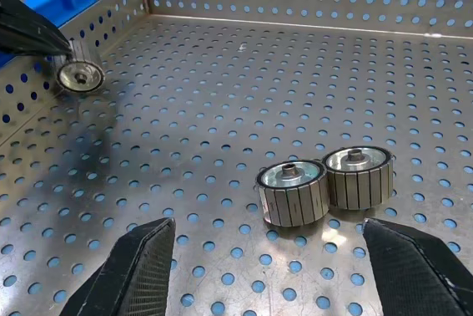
Quick check: the small shiny metal roller near (79, 73) wider than 6.2 cm? Return JSON.
=> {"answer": false}
